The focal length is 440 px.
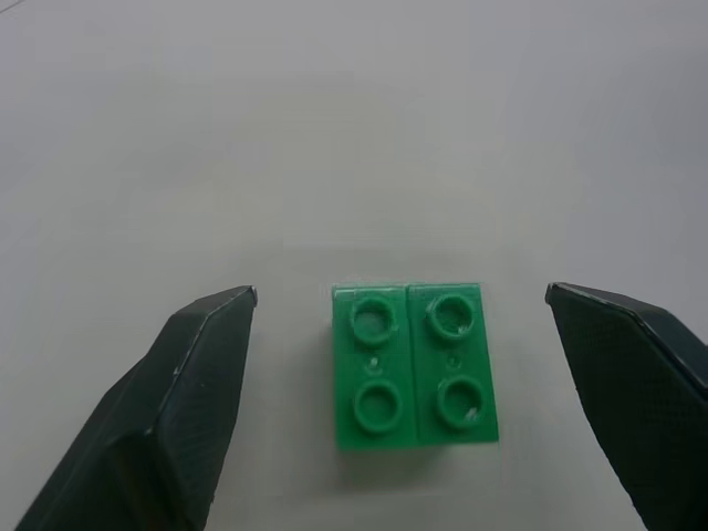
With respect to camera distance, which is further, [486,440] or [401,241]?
[401,241]

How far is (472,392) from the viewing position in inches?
3.36

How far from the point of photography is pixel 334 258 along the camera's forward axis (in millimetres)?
119

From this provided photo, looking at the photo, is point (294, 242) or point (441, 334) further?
point (294, 242)

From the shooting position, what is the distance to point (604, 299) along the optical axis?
0.264 ft

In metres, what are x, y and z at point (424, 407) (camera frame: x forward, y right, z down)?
(0.085, 0.014, 0.027)

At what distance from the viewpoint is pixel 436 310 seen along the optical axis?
3.55 inches

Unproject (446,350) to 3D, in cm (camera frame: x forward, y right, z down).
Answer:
(8.9, 1.9, 1.7)

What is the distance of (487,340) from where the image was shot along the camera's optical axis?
0.326 feet

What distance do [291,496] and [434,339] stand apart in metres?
0.045

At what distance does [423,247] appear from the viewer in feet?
0.395

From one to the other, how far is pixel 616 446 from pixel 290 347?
0.068 metres

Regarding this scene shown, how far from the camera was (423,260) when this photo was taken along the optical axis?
0.119 meters

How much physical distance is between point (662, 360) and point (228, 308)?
0.073 m

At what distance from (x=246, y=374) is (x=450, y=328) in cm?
4.7

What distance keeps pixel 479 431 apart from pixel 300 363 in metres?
0.042

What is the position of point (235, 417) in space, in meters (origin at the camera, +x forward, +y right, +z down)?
(0.083, -0.023, 0.029)

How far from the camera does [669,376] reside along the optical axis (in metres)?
0.063

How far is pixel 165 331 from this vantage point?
7.2 cm

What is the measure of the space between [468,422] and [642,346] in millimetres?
32

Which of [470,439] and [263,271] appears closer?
[470,439]
